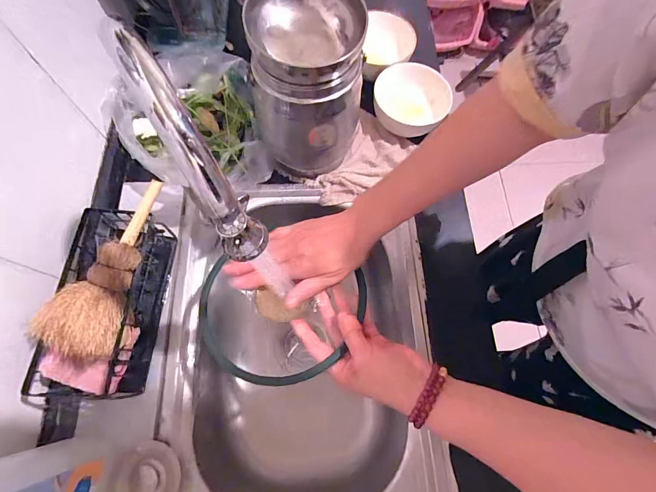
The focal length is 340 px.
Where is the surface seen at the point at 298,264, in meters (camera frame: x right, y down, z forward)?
(-0.035, 0.021, 0.398)

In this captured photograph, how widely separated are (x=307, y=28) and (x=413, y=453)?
23.89 inches

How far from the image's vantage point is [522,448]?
11.38 inches

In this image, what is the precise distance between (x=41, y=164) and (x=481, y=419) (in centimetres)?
68.1

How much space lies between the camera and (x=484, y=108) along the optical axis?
0.362 meters

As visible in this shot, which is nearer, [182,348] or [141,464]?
[141,464]

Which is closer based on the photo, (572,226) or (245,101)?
(572,226)

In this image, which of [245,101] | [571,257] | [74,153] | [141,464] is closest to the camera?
[571,257]

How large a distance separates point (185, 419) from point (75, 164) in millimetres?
446

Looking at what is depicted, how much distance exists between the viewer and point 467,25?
1.706m

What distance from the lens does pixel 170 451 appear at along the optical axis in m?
0.457

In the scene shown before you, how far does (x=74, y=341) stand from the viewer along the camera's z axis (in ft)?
1.241

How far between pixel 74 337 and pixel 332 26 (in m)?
0.487

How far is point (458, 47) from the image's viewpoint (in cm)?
178.5

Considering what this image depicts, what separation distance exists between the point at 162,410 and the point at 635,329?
55.6cm

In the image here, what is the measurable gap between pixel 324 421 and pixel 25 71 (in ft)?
2.310

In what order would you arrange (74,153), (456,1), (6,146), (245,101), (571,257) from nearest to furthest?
(571,257) → (6,146) → (74,153) → (245,101) → (456,1)

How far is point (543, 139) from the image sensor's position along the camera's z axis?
0.371m

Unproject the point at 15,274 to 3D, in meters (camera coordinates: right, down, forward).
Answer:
(-0.413, 0.038, 0.447)

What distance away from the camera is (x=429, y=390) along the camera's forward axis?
12.77 inches

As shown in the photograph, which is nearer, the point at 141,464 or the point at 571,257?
the point at 571,257

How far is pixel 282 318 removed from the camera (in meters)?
0.405

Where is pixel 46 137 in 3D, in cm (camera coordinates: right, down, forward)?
(-42.9, -16.5, 51.4)
